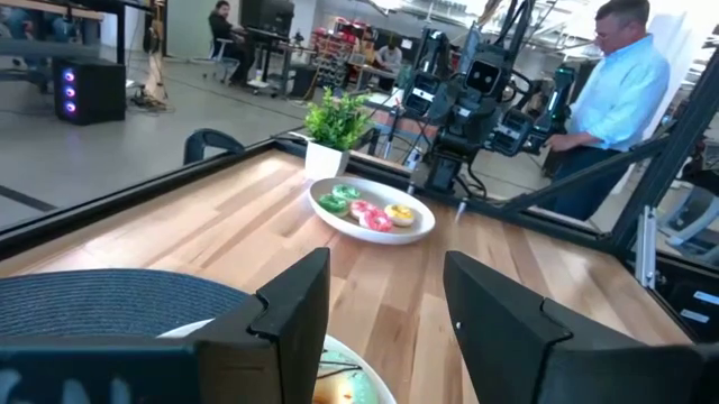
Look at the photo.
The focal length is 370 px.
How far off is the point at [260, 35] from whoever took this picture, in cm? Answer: 467.6 centimeters.
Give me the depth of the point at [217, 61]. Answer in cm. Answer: 484.4 centimeters.
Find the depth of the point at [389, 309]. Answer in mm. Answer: 388 millimeters.
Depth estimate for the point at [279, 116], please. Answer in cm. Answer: 452.7 centimeters.
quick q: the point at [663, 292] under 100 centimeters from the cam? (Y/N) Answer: Y.
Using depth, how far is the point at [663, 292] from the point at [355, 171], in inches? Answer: 24.9 inches.
